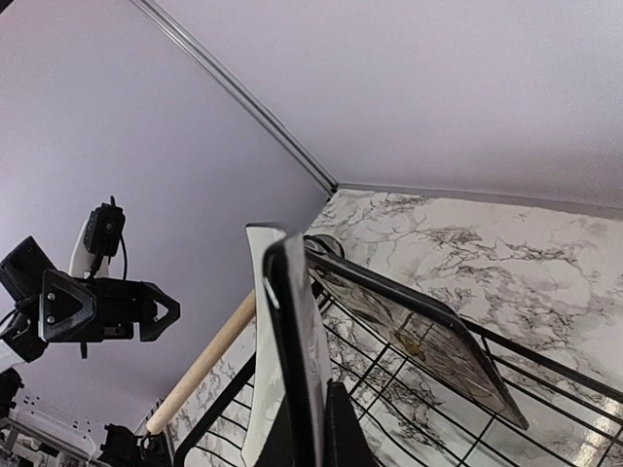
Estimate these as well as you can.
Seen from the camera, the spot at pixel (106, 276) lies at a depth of 32.7 centimeters.
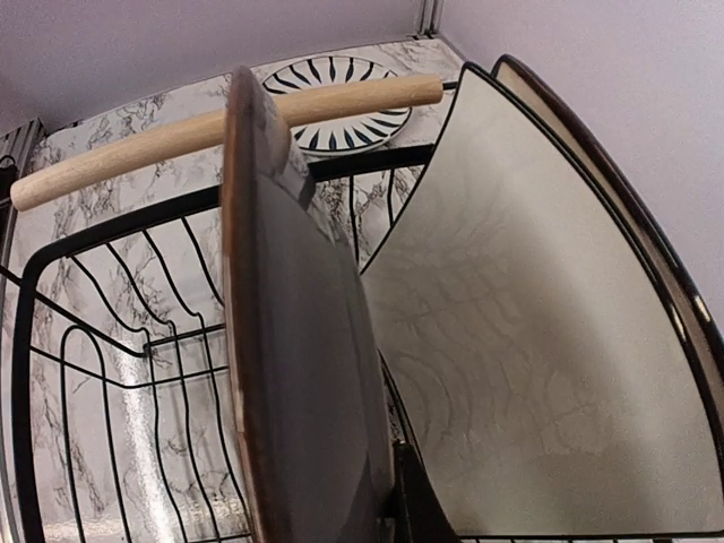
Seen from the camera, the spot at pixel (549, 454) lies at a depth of 15.4 centimeters.
